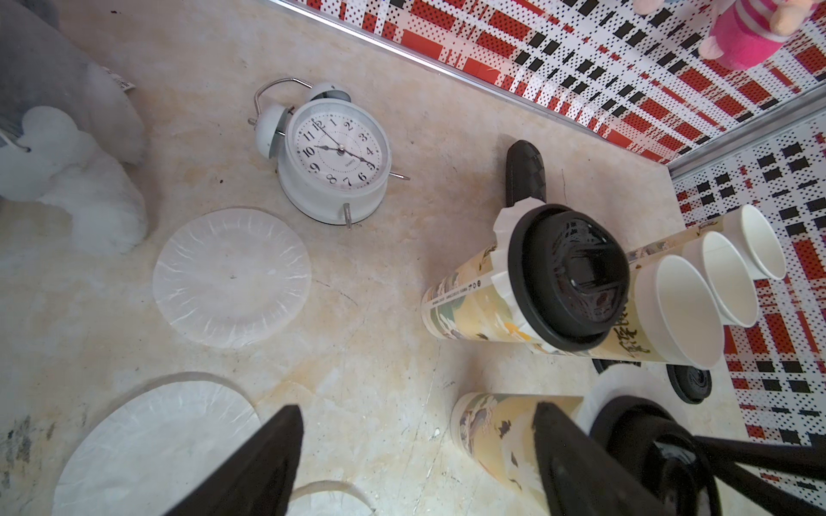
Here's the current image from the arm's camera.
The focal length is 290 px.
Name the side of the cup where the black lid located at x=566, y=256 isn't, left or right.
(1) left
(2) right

2

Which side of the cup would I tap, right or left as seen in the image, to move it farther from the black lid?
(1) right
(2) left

2

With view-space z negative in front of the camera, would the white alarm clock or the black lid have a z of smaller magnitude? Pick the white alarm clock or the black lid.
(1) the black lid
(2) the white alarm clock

1

